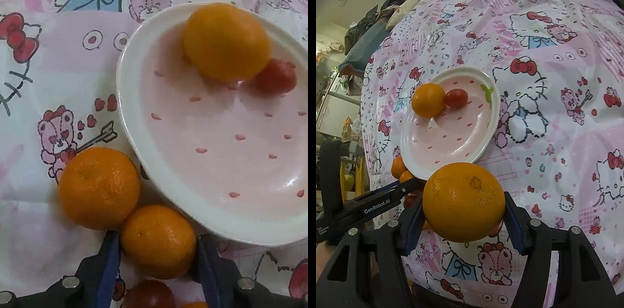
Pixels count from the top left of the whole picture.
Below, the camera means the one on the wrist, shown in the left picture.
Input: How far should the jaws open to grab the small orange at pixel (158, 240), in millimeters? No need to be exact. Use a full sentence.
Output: The small orange at pixel (158, 240) has a width of 41 millimetres.
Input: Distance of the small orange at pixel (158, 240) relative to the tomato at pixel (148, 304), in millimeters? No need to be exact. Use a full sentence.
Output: The real-world distance between the tomato at pixel (148, 304) and the small orange at pixel (158, 240) is approximately 40 millimetres.
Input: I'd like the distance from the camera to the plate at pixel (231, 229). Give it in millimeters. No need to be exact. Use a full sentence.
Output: The camera sees the plate at pixel (231, 229) at a depth of 122 millimetres.
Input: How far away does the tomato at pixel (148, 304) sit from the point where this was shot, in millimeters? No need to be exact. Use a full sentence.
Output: Looking through the camera, the tomato at pixel (148, 304) is about 113 millimetres away.
